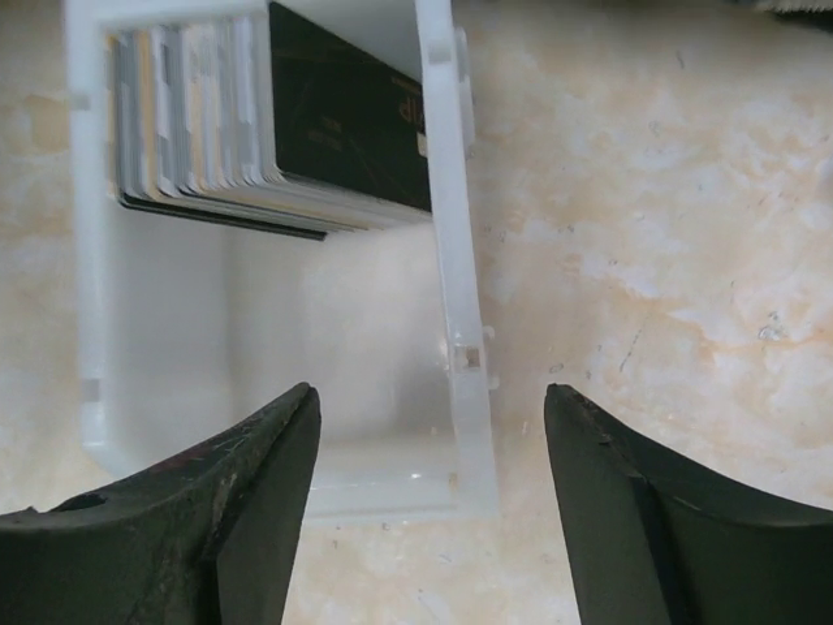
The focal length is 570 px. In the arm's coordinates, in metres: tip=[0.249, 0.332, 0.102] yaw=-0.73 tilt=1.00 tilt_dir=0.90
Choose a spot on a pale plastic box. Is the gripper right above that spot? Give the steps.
Pale plastic box: pixel (228, 313)
Spot straight below the gripper: (437, 393)
Error right in the image ~ -0.100 m
Error up in the image ~ 0.034 m
Image right, in the arm's axes = (cos(yaw), sin(yaw)) = (cos(-0.73), sin(-0.73)) = (0.745, -0.667)
Image up, in the arm's axes = (-sin(yaw), cos(yaw)) = (0.667, 0.745)
Move = error right * image right + error up * image up = -0.100 * (0.745, -0.667) + 0.034 * (0.667, 0.745) = (-0.052, 0.092) m
Goal = tip + move = (0.249, 0.332) + (-0.052, 0.092) = (0.197, 0.424) m
Length of the move = sqrt((-0.052)**2 + 0.092**2) = 0.106 m
Lined up (within 0.02 m)? 0.106 >= 0.02, so no
